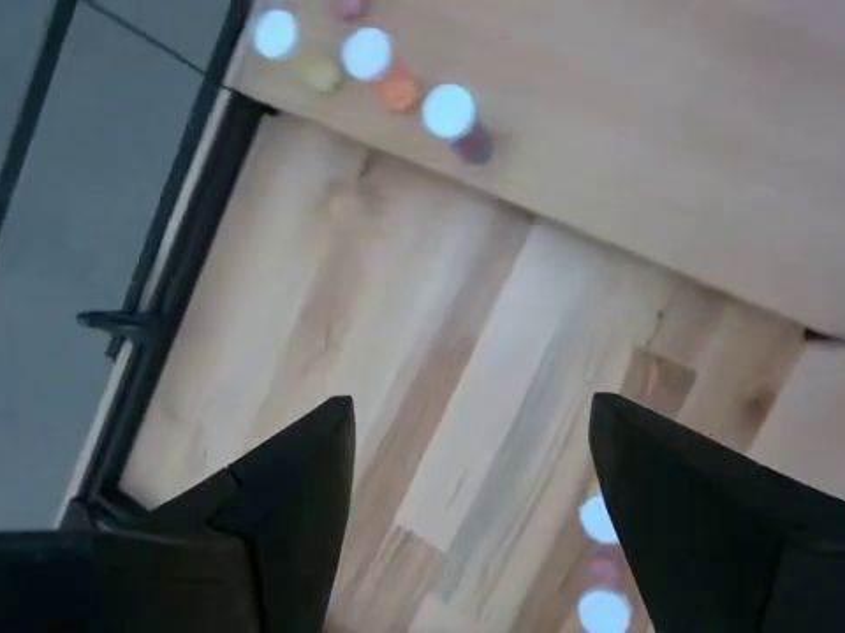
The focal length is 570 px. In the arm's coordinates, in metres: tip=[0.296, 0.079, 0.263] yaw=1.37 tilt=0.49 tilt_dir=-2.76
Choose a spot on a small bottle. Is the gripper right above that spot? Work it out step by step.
Small bottle: at (451, 120)
Going straight down, the gripper lands at: (557, 374)
Offset right in the image ≈ -0.043 m
Offset up in the image ≈ 0.129 m
Image right, in the arm's axes = (cos(yaw), sin(yaw)) = (cos(1.37), sin(1.37)) = (0.199, 0.980)
Image up, in the arm's axes = (-sin(yaw), cos(yaw)) = (-0.980, 0.199)
Move = offset right * image right + offset up * image up = -0.043 * (0.199, 0.980) + 0.129 * (-0.980, 0.199) = (-0.135, -0.016) m
Goal = tip + move = (0.296, 0.079) + (-0.135, -0.016) = (0.161, 0.063) m
Distance to move = sqrt((-0.135)^2 + (-0.016)^2) = 0.136 m
Lined up (within 0.02 m)? 0.136 >= 0.02, so no
